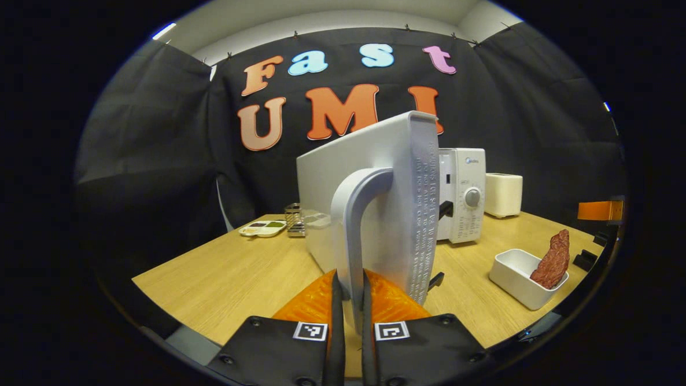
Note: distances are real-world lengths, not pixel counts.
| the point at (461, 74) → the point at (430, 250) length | 122.3 cm |
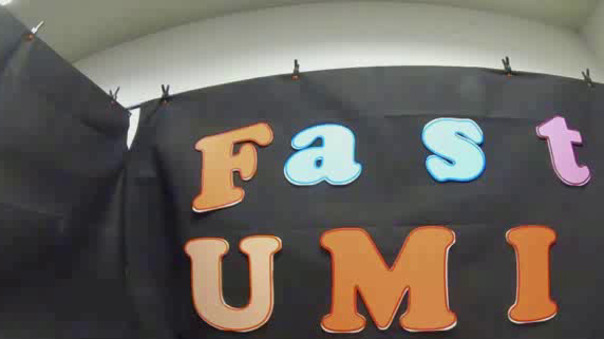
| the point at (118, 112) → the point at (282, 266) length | 95.3 cm |
